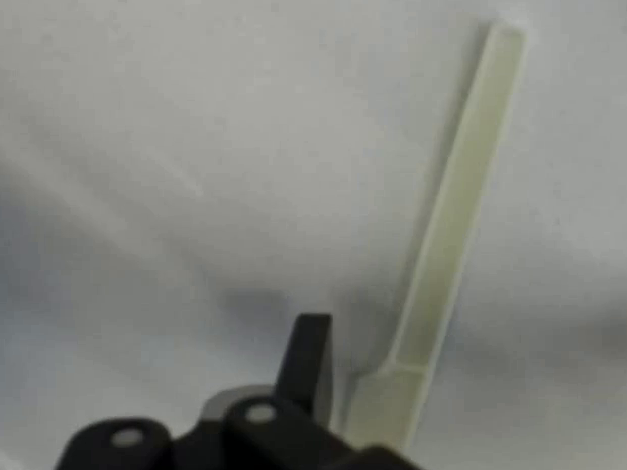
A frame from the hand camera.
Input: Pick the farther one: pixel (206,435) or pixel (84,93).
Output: Pixel (84,93)
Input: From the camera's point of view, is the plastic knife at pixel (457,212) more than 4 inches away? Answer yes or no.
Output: Yes
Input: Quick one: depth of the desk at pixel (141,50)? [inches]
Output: 6 inches
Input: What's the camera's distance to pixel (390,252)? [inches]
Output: 7 inches
